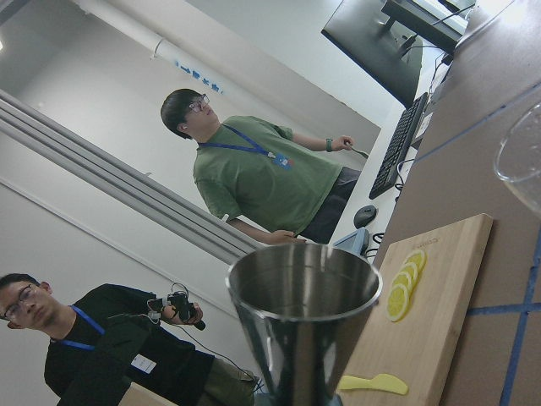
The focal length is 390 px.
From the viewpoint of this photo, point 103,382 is 1149 mm away.
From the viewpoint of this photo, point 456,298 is 493 mm away.
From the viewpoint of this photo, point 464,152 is 721 mm away.
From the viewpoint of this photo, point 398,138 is 1421 mm away.
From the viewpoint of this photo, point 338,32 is 1036 mm away.
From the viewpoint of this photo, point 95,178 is 694 mm away.
